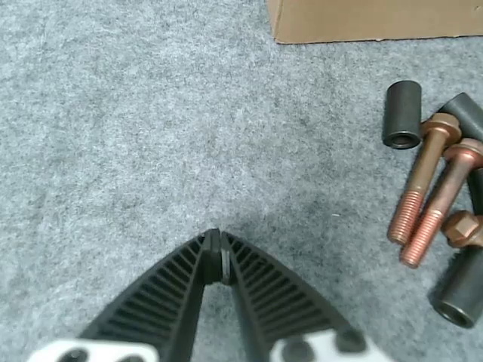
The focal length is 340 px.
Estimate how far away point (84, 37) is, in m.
0.205
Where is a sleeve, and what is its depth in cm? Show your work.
Pixel: (401, 113)
Opposite edges: (400, 149), (403, 81)
Size in pixels = sqrt((403 - 400)**2 + (149 - 81)**2) = 68 px
True size ~ 3.7 cm
Distance = focal length * true size / size in pixels = 340 * 3.7 / 68 = 18.5 cm
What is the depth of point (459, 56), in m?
0.218
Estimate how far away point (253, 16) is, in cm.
22.1
